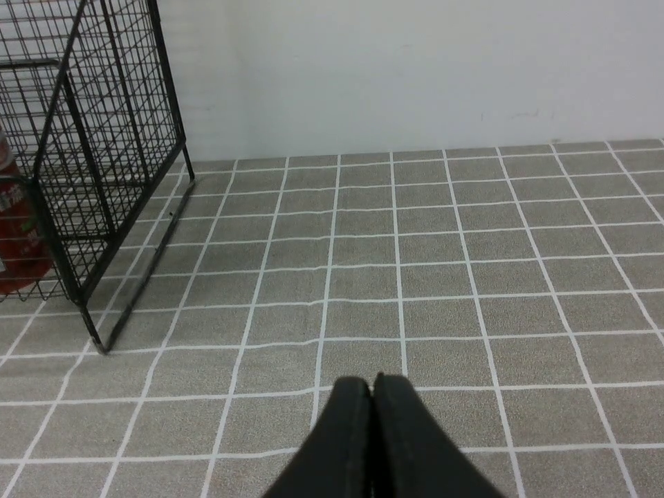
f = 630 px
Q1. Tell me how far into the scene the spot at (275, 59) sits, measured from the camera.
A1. 22.5 in, roughly.

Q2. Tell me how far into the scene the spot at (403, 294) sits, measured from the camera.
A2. 17.1 in, roughly.

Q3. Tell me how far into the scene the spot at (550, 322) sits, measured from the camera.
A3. 15.8 in, roughly.

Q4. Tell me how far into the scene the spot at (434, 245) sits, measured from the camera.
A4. 19.0 in, roughly.

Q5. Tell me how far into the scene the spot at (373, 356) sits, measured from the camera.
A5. 15.0 in, roughly.

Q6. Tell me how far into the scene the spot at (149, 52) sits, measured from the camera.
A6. 21.2 in, roughly.

